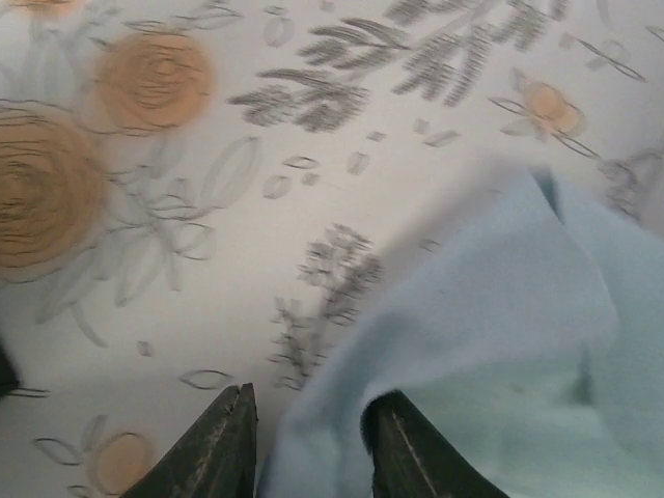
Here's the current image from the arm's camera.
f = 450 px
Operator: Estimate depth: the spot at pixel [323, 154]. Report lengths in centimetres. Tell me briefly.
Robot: The depth of the spot at pixel [323, 154] is 11.2 cm.
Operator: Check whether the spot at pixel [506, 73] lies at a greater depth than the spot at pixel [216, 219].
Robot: yes
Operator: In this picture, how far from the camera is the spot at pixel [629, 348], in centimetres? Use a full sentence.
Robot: The camera sees the spot at pixel [629, 348] at a depth of 11.7 cm.
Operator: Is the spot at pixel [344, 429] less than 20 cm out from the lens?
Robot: yes
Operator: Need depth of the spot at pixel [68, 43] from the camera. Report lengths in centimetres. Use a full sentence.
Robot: The z-distance from the camera to the spot at pixel [68, 43] is 10.5 cm.
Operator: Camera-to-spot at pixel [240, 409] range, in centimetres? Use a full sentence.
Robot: The camera sees the spot at pixel [240, 409] at a depth of 8.0 cm.
